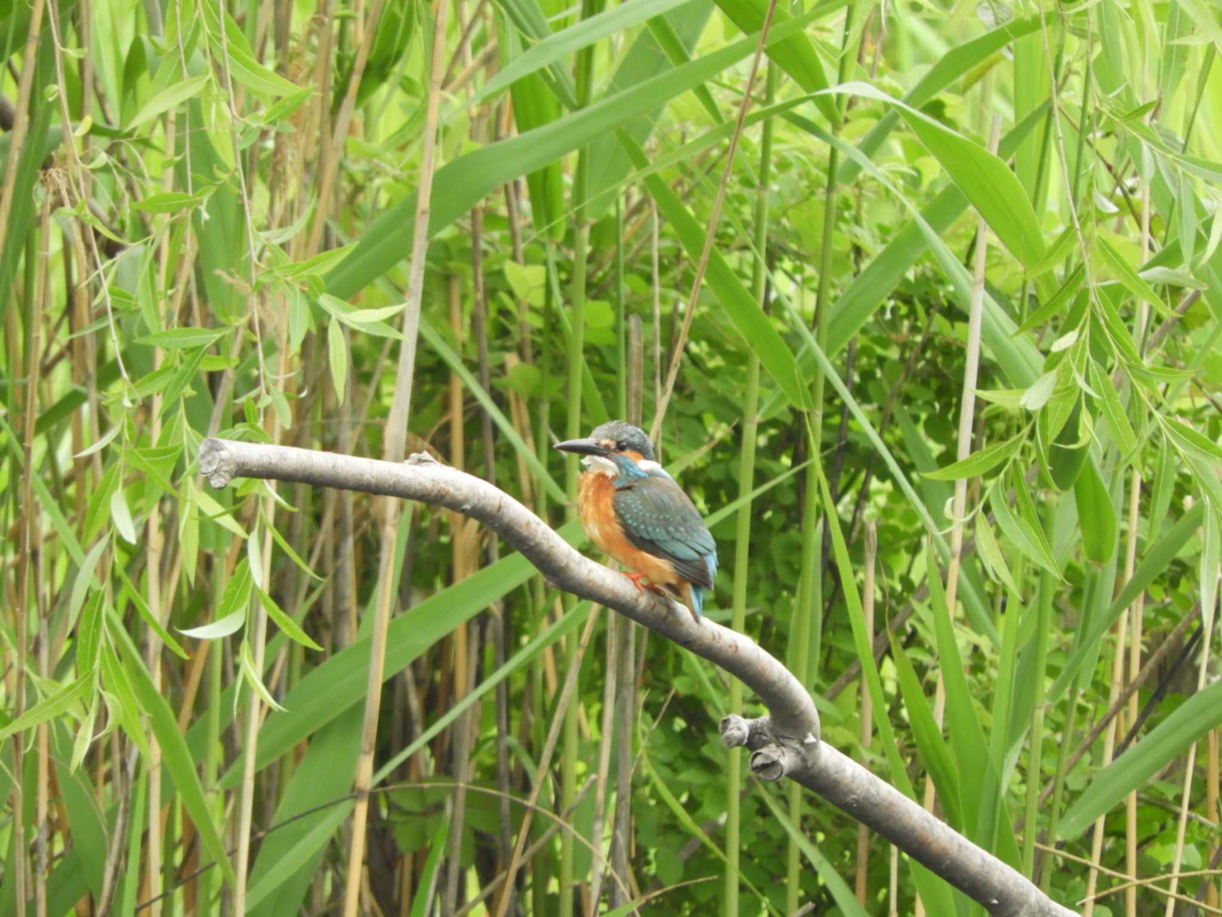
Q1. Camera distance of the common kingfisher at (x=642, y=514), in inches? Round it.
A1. The depth is 46 inches.

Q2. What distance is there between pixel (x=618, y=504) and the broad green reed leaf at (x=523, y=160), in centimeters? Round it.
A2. Close to 22 centimeters.

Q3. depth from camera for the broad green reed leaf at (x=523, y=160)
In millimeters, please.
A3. Maybe 1166 millimeters.

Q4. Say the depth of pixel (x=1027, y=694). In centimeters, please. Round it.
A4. Somewhere near 121 centimeters.

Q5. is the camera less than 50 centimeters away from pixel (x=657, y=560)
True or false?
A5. false

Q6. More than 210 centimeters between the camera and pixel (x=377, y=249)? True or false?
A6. false

